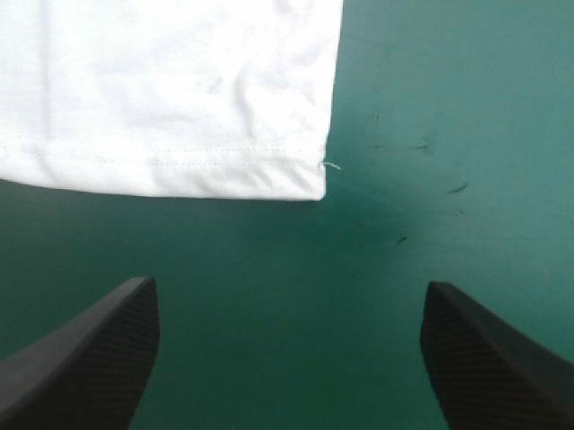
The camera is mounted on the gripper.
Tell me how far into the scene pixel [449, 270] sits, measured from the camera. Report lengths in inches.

7.8 inches.

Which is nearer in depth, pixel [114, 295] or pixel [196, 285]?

Pixel [114, 295].

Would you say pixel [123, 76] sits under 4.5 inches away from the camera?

Nope.

